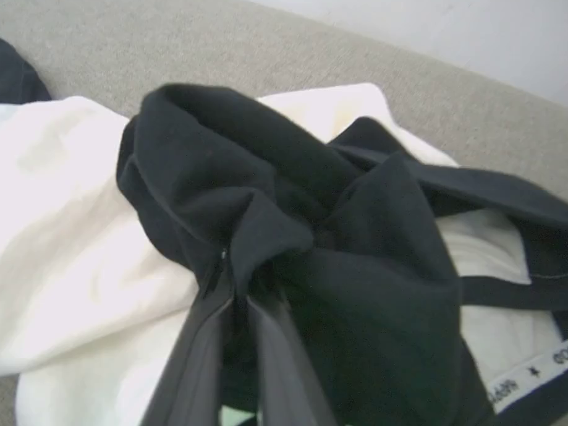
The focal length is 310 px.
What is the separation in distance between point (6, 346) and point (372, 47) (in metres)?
0.323

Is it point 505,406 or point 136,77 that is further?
point 136,77

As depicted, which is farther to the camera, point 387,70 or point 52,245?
point 387,70

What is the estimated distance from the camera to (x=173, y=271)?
126mm

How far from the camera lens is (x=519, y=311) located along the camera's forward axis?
153mm

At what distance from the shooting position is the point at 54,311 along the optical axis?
0.106 metres

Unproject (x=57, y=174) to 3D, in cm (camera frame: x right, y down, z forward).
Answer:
(-11.6, -2.0, 14.2)

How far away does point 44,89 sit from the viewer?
19.9cm

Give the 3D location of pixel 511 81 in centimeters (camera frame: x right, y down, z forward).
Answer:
(25.6, -14.9, 37.5)

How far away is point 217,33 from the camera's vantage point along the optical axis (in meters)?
0.269

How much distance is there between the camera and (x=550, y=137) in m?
0.239

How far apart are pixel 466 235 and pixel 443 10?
310 mm

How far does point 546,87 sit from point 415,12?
16.4 cm

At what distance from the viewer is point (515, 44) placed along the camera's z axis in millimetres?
347

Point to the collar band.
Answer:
(558,363)

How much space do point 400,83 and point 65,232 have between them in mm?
252

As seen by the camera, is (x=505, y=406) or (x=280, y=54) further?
(x=280, y=54)

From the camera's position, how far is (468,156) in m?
0.214
